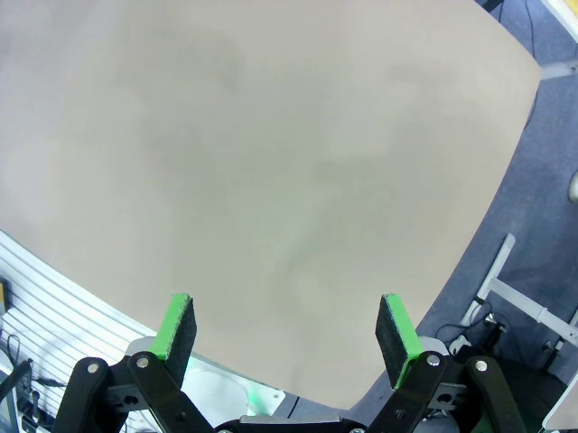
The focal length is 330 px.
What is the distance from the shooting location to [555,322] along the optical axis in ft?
2.713

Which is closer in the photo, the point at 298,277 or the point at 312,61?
the point at 312,61

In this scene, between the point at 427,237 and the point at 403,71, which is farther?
the point at 427,237

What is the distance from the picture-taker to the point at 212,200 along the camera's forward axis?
34.8cm

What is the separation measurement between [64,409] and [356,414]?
5.119 feet

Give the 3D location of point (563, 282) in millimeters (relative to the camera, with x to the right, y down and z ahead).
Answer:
(1492, 325, 1314)

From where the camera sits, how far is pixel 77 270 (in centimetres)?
35.2

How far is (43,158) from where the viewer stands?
322 millimetres

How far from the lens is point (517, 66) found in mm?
343

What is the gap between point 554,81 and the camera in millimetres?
1086

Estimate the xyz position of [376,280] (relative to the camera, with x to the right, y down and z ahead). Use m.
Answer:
(0.104, 0.068, 0.379)

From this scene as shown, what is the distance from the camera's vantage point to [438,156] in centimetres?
35.8

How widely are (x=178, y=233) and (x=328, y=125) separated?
0.204m

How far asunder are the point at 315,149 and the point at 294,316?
194 mm

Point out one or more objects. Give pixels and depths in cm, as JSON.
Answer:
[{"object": "white metal frame leg", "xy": [509, 292], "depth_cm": 109.7}]

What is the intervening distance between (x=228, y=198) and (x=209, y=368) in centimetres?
30.4

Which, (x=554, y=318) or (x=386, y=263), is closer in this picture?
(x=386, y=263)

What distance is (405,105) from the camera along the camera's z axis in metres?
0.345
